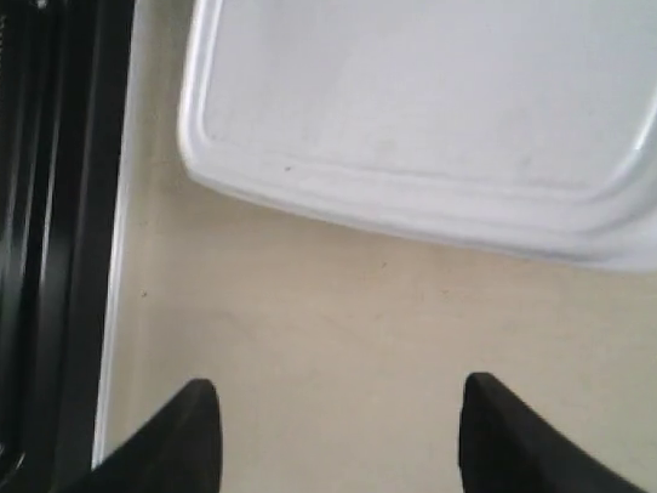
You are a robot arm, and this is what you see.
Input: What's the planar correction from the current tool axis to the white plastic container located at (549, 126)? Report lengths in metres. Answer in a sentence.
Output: The sideways and vertical offset from the gripper's axis to the white plastic container located at (549, 126) is 0.05 m right and 0.05 m up.
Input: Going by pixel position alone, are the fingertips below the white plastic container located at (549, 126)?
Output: Yes.
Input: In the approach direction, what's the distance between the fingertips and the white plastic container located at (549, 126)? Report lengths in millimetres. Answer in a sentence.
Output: In the pointing direction, the distance still to close between the jaws and the white plastic container located at (549, 126) is 41 mm.
